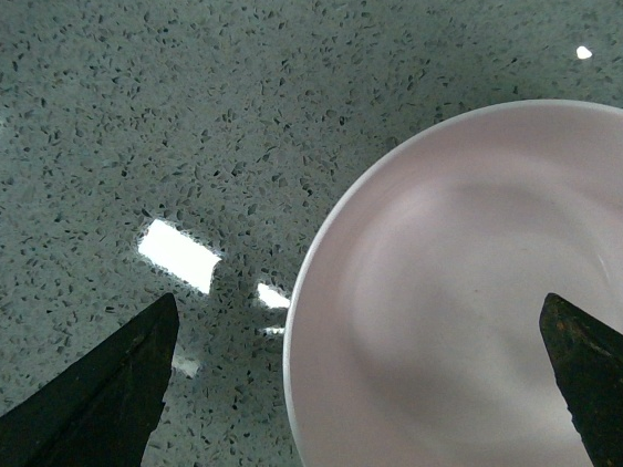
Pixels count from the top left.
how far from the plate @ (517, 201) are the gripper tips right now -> The gap is 0.071 m.
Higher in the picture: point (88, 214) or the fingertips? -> In the picture, point (88, 214) appears higher than the fingertips.
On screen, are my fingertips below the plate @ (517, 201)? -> Yes.
